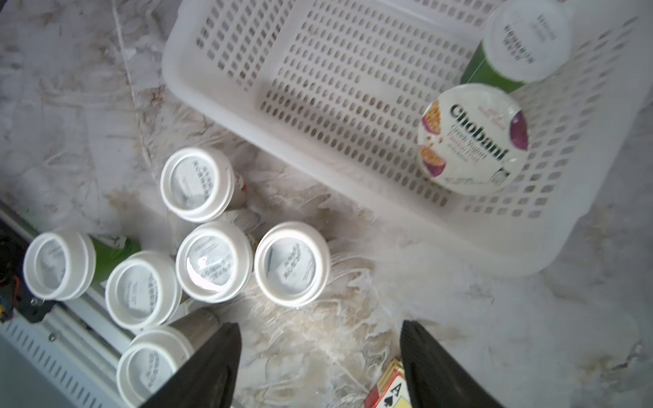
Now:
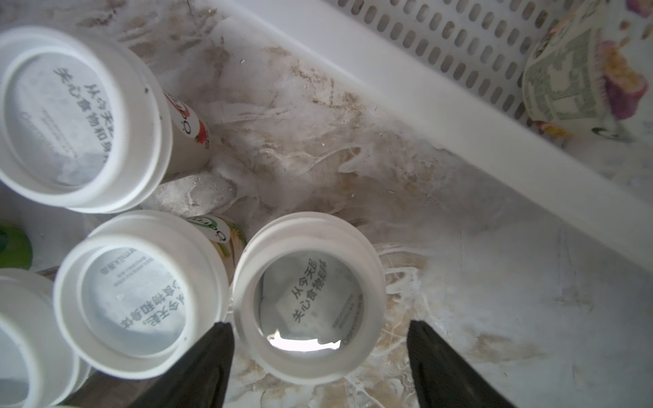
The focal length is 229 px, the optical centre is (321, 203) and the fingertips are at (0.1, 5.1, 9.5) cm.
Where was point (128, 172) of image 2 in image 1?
[215, 202]
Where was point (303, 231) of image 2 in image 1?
[289, 228]
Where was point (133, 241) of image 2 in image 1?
[214, 232]
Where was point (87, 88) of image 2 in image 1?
[203, 168]
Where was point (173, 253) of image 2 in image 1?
[230, 238]
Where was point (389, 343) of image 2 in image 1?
[353, 323]
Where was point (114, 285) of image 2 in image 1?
[200, 256]
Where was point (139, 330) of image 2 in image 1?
[208, 280]
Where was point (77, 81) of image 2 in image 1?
[199, 165]
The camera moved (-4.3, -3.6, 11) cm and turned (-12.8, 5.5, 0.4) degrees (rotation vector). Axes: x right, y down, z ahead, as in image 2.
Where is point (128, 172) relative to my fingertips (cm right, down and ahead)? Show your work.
Same point in image 1: (215, 202)
Lens distortion: small
With the camera's turn undone = (215, 202) rotated by (12.8, -5.5, -0.4) degrees = (183, 149)
Parallax in x = 183 - 128 = 55 px
Pixels from centre = 183 - 321 = -138 px
Depth = (focal length * move right - pixels from centre * move ahead) / parallax = (229 * (-4.3) - (-138) * 11) / 55 = (-984.7 - (-1518)) / 55 = 533.3 / 55 = 9.7 cm
Right of the camera = (x - centre x) * depth / focal length = (128 - 321) * 9.7 / 229 = -8.2 cm
Down from the camera = (y - centre y) * depth / focal length = (172 - 203) * 9.7 / 229 = -1.3 cm
Offset = (right, down, depth) - fingertips = (-8.2, -1.3, 9.7) - (0.1, 5.1, 9.5) = (-8.3, -6.4, 0.2) cm
Is that point where the fingertips would close? no
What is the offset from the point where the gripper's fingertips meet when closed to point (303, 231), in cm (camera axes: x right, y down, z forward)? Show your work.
Same point in image 1: (289, 228)
Lens distortion: small
With the camera's turn undone = (289, 228) rotated by (12.8, -5.5, -0.4) degrees = (266, 177)
Parallax in y = 177 - 231 = -54 px
Pixels from centre = 177 - 203 = -26 px
Depth = (focal length * move down - pixels from centre * move ahead) / parallax = (229 * (-3.6) - (-26) * 11) / (-54) = (-824.4 - (-286)) / (-54) = -538.4 / (-54) = 10.0 cm
Right of the camera = (x - centre x) * depth / focal length = (303 - 321) * 10.0 / 229 = -0.8 cm
Down from the camera = (y - centre y) * depth / focal length = (231 - 203) * 10.0 / 229 = 1.2 cm
Offset = (right, down, depth) - fingertips = (-0.8, 1.2, 10.0) - (0.1, 5.1, 9.5) = (-0.9, -3.9, 0.5) cm
Is that point where the fingertips would close? no
